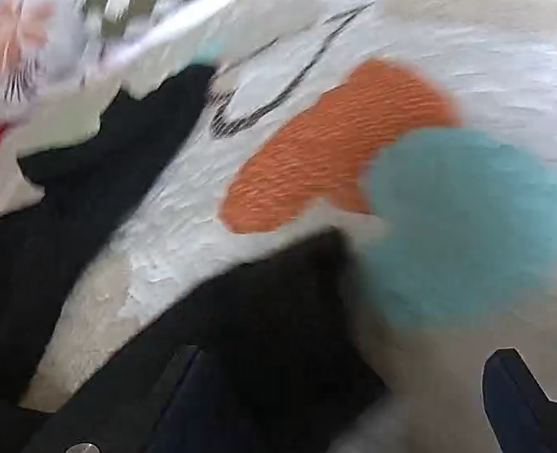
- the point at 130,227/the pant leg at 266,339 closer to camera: The pant leg at 266,339.
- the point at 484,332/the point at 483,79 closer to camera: The point at 484,332.
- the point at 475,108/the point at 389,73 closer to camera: The point at 475,108.
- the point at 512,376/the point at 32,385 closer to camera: The point at 512,376.
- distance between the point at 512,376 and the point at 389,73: 188 mm.
